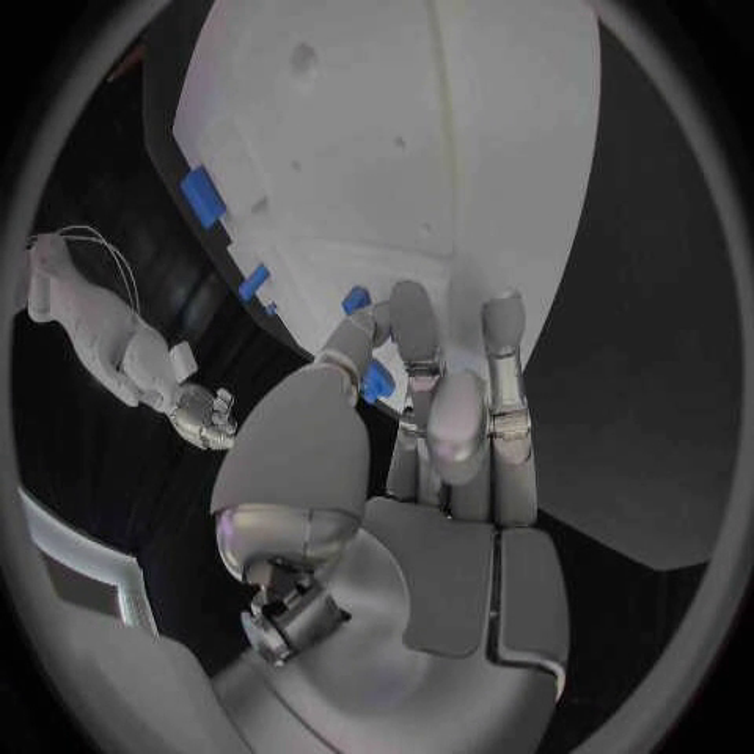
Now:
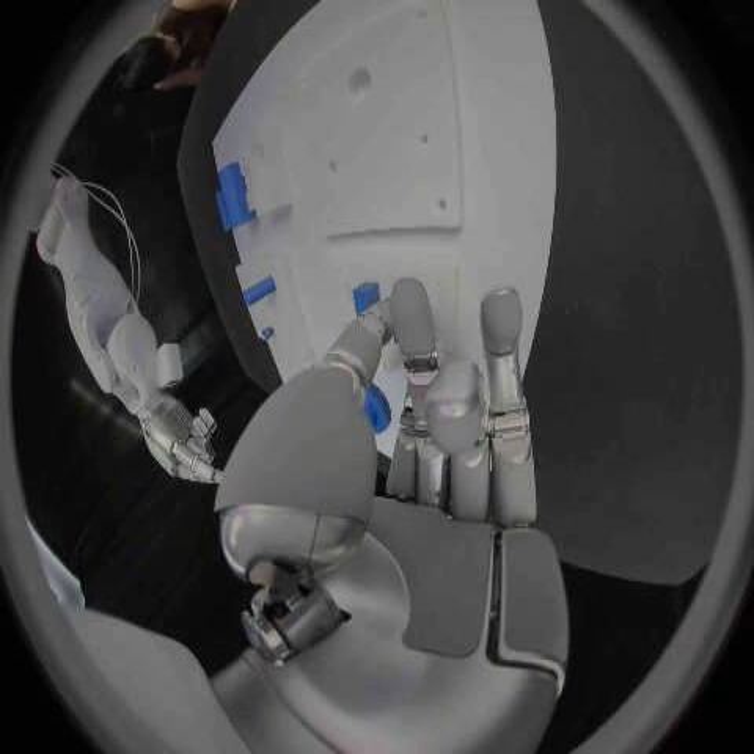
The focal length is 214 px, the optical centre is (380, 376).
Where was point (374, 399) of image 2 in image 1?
[377, 373]
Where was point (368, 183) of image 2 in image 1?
[340, 189]
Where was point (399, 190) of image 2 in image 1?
[377, 203]
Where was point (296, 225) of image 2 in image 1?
[275, 217]
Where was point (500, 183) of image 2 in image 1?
[506, 201]
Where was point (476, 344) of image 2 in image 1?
[472, 353]
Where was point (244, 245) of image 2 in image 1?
[230, 228]
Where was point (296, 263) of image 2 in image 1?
[284, 251]
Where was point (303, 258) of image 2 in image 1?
[290, 249]
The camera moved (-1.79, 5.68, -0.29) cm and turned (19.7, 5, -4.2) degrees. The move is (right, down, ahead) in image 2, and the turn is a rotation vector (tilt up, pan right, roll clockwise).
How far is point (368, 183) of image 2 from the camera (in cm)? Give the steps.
Match in image 1: (340, 189)
Lens distortion: too large to triangulate
Estimated depth ≈ 11.8 cm
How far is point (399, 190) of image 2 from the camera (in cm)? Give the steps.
Match in image 1: (377, 203)
Lens distortion: too large to triangulate
Estimated depth ≈ 11.0 cm
